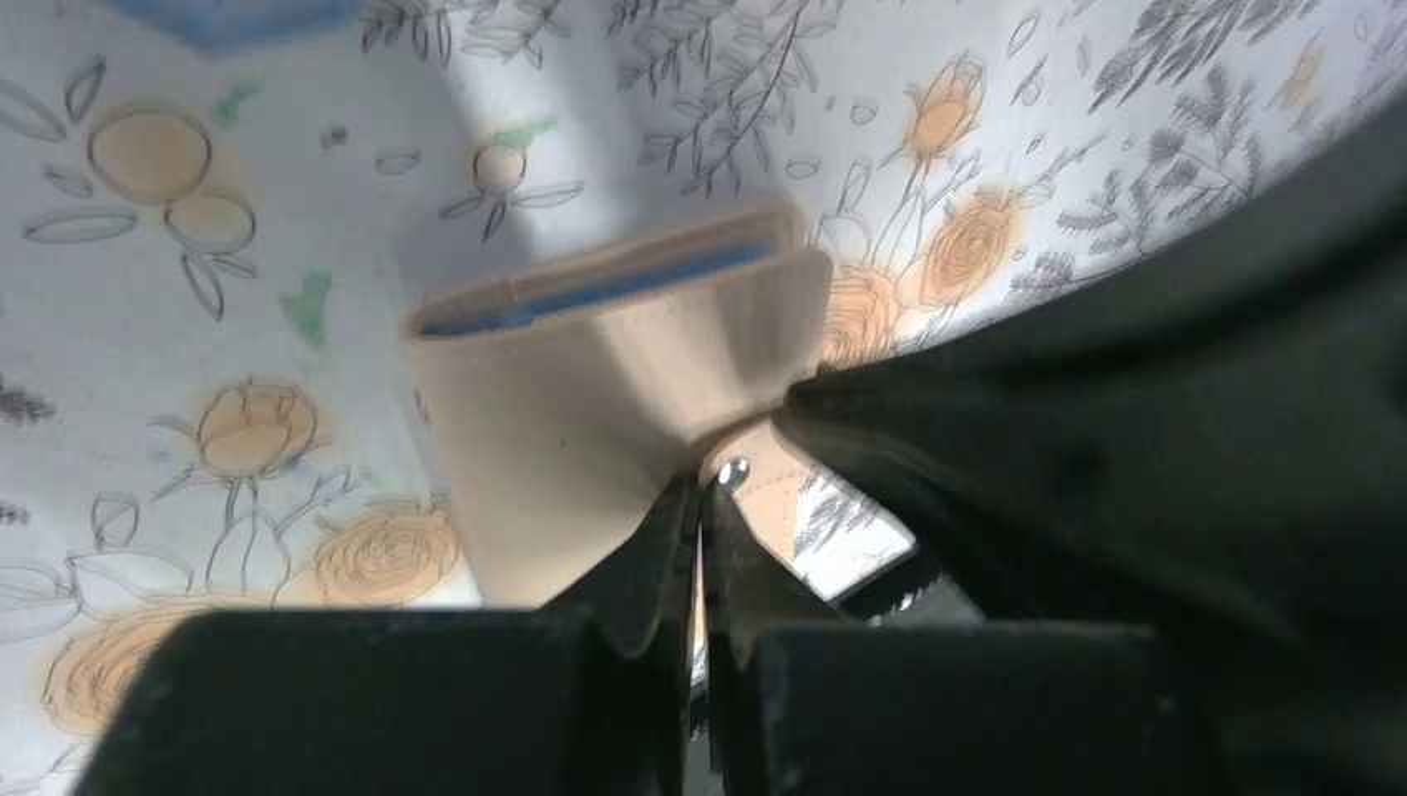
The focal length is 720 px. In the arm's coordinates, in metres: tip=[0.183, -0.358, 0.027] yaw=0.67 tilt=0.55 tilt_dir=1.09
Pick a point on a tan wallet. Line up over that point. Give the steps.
Tan wallet: at (614, 390)
Spot straight below the gripper: (660, 448)
Gap right in the image ≈ -0.016 m
Gap up in the image ≈ 0.032 m
Image right, in the arm's axes = (cos(yaw), sin(yaw)) = (cos(0.67), sin(0.67)) = (0.784, 0.621)
Image up, in the arm's axes = (-sin(yaw), cos(yaw)) = (-0.621, 0.784)
Move = gap right · image right + gap up · image up = -0.016 · (0.784, 0.621) + 0.032 · (-0.621, 0.784) = (-0.032, 0.015) m
Target = tip + move = (0.183, -0.358) + (-0.032, 0.015) = (0.151, -0.343) m
Distance to move = √((-0.032)² + 0.015²) = 0.035 m
Lined up before moving (within 0.02 m)? 0.035 ≥ 0.02, so no
